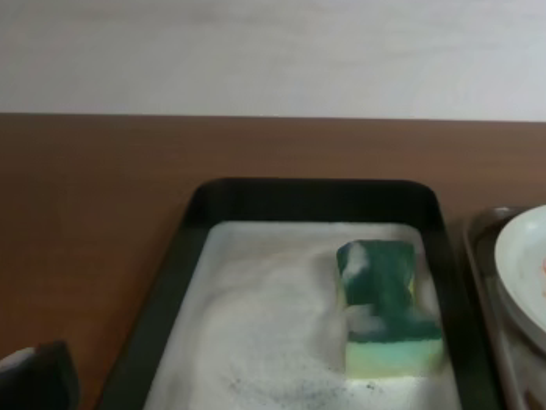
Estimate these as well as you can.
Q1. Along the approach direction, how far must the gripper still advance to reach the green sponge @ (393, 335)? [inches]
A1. 5.7

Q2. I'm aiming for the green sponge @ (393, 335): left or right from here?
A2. right

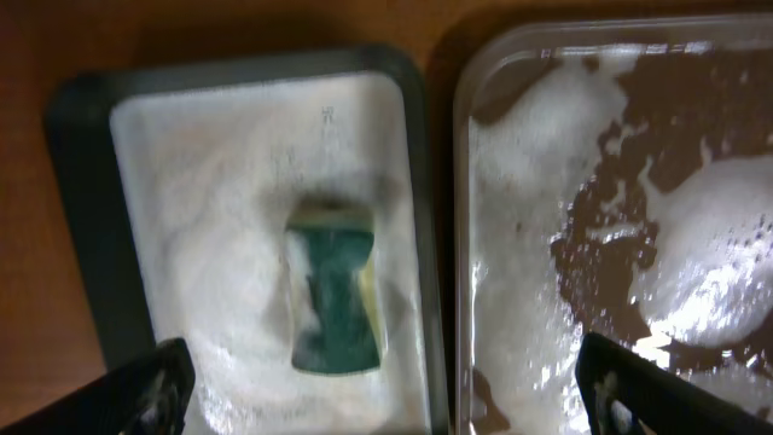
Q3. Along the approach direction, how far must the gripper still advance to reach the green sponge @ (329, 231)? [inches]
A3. 4.6

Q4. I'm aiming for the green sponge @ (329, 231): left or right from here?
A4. left

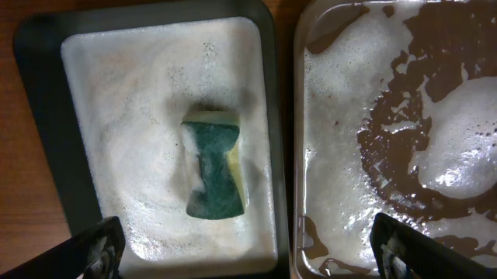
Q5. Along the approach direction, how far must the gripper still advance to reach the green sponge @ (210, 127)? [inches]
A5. 4.6

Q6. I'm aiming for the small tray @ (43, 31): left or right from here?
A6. left

